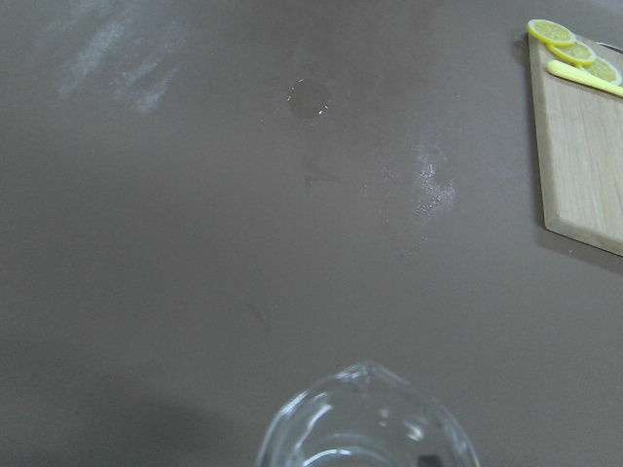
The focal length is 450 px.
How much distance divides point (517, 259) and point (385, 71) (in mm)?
223

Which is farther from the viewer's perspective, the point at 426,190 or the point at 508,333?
the point at 426,190

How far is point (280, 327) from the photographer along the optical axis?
0.889ft

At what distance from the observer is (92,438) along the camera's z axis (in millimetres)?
217

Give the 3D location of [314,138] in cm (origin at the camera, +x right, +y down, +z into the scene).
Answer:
(0.2, -7.7, 36.9)

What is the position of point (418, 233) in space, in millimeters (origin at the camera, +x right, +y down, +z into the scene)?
(79, 1, 338)

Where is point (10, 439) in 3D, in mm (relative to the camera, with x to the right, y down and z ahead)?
(-141, 97, 209)

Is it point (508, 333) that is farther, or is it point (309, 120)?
point (309, 120)

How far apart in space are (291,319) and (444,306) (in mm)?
107

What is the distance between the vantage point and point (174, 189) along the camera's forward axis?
310 mm

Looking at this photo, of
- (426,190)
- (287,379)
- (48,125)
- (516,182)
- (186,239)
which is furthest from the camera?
(516,182)

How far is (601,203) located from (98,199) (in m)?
0.393

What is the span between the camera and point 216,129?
350mm

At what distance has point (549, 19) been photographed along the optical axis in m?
0.601

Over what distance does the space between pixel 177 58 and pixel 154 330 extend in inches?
9.65

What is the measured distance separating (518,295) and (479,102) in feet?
0.713

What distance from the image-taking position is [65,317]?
24.5 centimetres

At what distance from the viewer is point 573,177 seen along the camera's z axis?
1.287 feet

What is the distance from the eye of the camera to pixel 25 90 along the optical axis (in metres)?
0.328

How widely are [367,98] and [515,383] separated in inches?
10.50

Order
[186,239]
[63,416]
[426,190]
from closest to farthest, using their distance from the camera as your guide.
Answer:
1. [63,416]
2. [186,239]
3. [426,190]

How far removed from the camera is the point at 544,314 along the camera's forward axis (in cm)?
32.3

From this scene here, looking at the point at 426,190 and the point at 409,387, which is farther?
the point at 426,190
